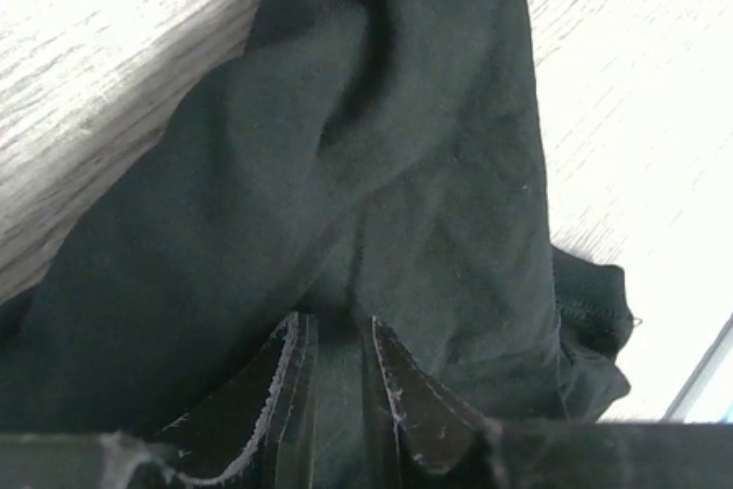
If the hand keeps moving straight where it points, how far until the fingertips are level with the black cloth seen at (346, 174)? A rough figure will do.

I'd say 16 millimeters.

